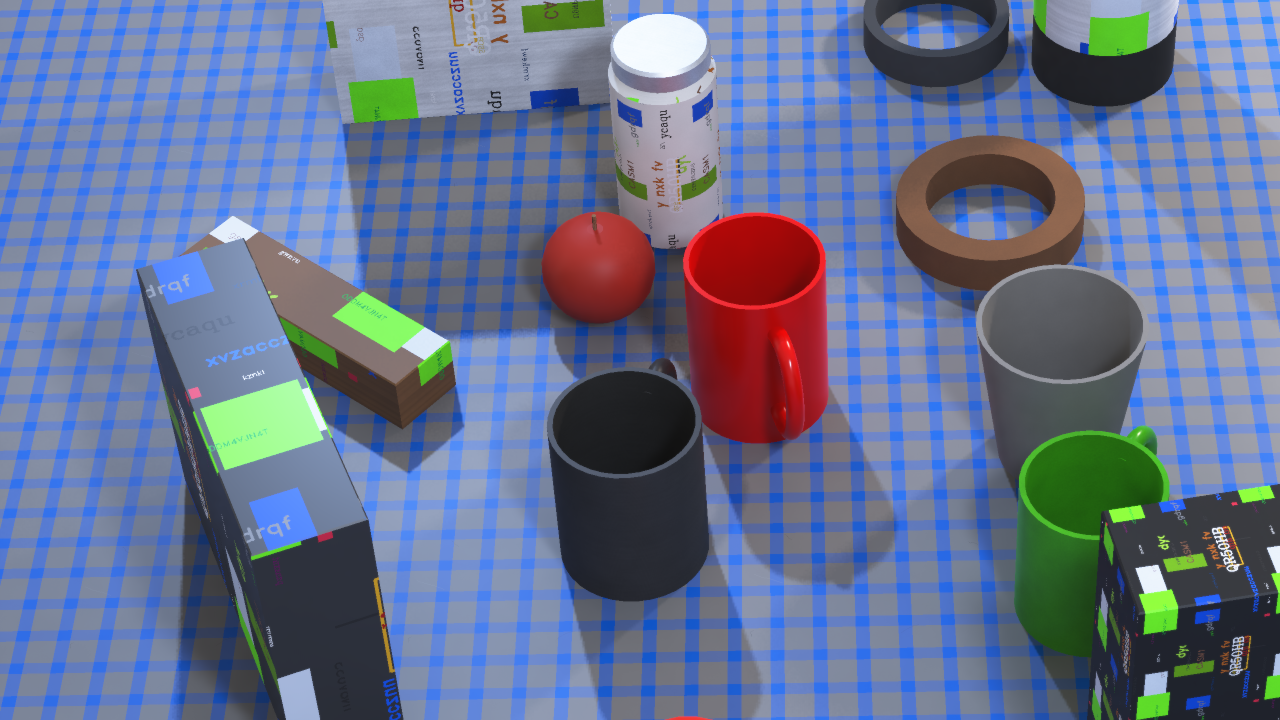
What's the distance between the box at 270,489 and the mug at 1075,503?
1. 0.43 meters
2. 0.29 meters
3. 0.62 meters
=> 1. 0.43 meters
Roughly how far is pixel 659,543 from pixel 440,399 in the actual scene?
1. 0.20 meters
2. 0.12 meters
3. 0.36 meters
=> 1. 0.20 meters
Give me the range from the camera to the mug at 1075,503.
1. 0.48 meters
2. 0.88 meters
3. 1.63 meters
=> 3. 1.63 meters
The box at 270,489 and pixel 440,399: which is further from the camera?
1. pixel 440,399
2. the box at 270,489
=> 1. pixel 440,399
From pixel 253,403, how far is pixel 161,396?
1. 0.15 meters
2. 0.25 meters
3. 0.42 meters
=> 2. 0.25 meters
